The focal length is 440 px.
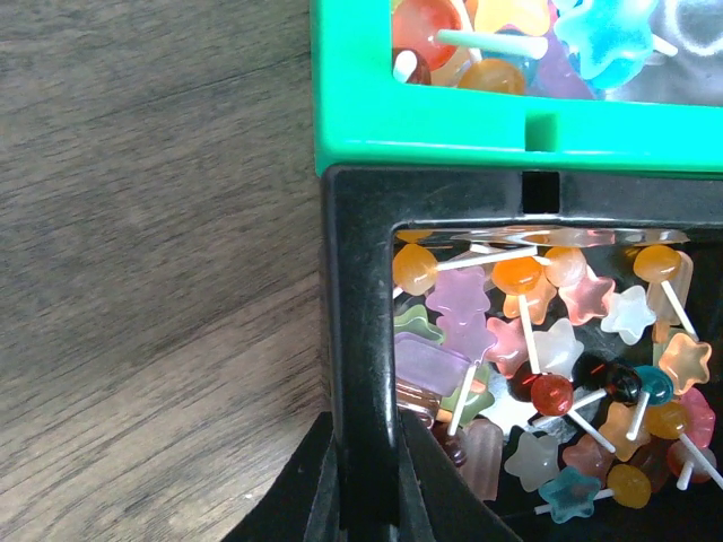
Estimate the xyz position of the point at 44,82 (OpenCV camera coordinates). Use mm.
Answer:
(-89, -53, 122)

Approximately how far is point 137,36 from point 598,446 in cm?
20.6

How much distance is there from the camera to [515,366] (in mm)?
155

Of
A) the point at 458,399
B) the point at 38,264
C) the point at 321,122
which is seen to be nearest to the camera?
the point at 321,122

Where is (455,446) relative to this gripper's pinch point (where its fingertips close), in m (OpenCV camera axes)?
(0.030, 0.023, 0.054)

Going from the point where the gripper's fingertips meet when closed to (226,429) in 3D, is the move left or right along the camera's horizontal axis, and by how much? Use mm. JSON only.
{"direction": "left", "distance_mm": 44}

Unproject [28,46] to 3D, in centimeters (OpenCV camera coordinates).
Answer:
(-9.3, -6.3, 12.1)

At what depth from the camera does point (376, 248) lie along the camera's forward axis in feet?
0.226

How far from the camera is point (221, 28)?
132mm

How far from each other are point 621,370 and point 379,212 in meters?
0.137

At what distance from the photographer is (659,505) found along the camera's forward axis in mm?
159

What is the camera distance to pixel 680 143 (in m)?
0.079

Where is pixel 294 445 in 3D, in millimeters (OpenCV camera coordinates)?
(-23, 55, 143)

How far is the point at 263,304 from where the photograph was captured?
13.9 cm

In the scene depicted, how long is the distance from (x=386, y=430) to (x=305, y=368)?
0.239 ft

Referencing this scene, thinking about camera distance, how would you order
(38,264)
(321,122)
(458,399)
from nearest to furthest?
(321,122) < (38,264) < (458,399)

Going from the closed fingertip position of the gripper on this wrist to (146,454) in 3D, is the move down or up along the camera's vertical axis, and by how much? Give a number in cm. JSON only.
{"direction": "down", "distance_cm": 1.9}

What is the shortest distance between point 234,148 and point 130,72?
0.116ft

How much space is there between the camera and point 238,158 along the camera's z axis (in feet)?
0.443

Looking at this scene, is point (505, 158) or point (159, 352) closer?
point (505, 158)

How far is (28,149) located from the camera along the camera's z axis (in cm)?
12.1

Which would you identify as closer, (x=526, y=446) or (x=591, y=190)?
(x=591, y=190)

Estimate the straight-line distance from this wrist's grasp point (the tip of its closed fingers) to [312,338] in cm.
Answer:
5.3

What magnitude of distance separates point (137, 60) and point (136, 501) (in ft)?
0.429

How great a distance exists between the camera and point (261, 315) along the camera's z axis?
0.454ft

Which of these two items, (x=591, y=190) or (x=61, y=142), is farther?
(x=61, y=142)
